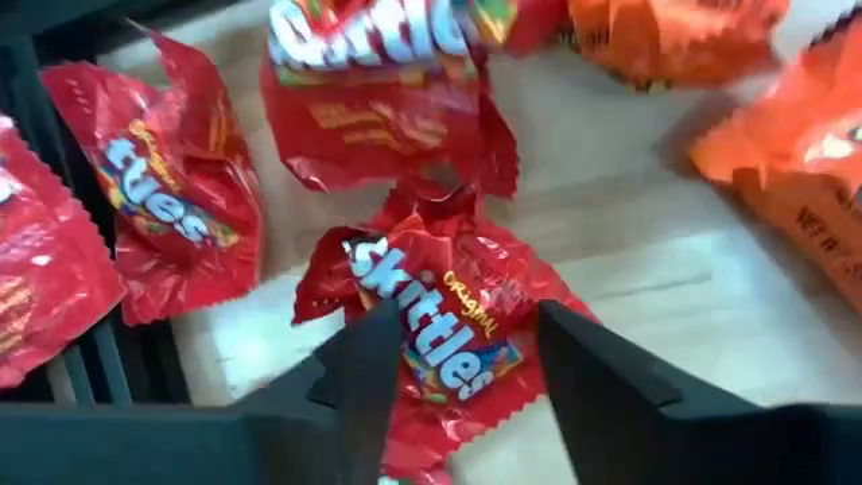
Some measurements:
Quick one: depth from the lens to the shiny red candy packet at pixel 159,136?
10.7 cm
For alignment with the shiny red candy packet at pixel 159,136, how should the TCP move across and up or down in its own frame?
left: 7.8 cm, up: 4.4 cm
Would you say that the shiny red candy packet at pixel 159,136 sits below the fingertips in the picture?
no
